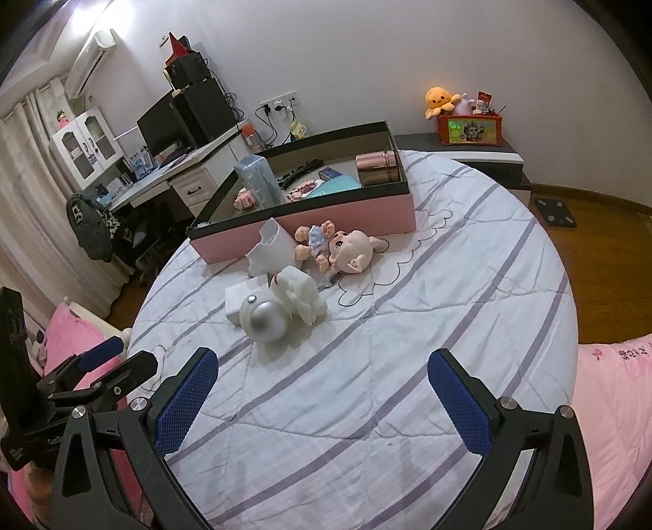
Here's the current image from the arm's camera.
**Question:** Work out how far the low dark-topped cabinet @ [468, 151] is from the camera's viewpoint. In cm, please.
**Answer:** 89.8 centimetres

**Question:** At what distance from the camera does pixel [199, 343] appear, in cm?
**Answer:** 24.1 centimetres

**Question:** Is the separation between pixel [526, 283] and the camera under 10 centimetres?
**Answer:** No

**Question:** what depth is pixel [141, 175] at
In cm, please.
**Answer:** 175.5 centimetres

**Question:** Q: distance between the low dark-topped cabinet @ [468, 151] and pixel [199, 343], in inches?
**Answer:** 48.4 inches

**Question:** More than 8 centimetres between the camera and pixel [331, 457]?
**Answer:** Yes

